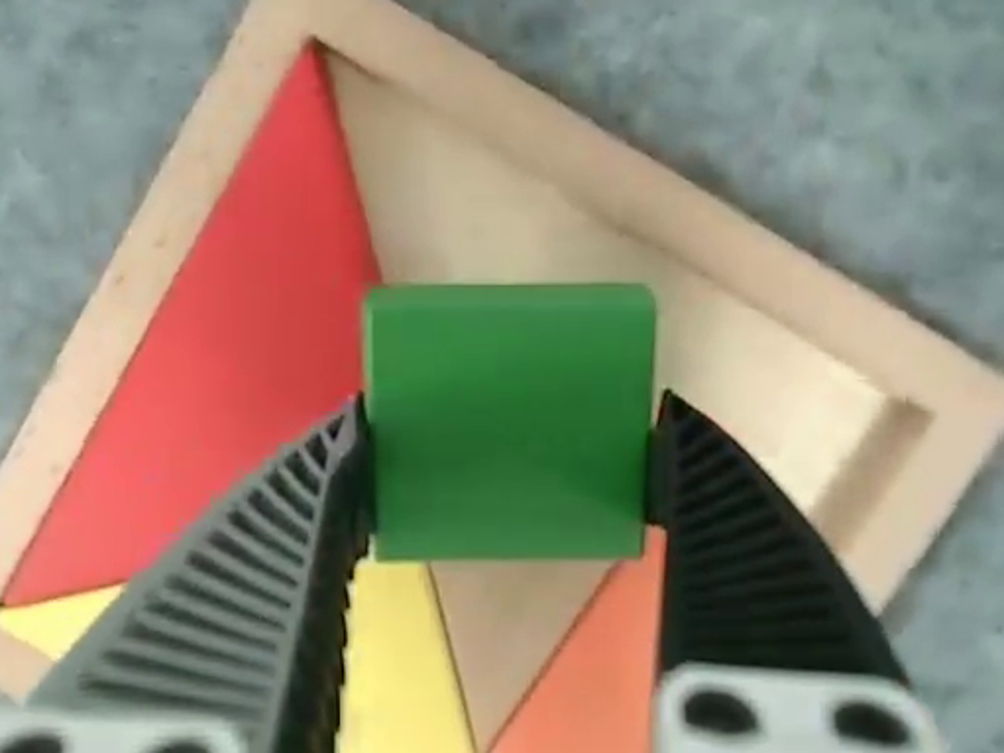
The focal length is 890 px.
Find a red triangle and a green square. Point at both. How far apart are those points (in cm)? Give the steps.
Red triangle: pixel (250, 350), depth ≈ 13.2 cm
Green square: pixel (507, 394), depth ≈ 11.6 cm
Difference across the image ≈ 3.8 cm
Depth difference = 13.2 - 11.6 = 1.6 cm
Total distance = √(difference across the image² + depth difference²) = √(3.8² + 1.6²) = 4.1 cm
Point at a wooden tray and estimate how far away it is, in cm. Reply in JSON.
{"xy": [486, 183], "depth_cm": 13.4}
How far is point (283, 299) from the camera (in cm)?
13.1
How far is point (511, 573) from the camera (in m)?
0.134
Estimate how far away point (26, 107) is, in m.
0.142
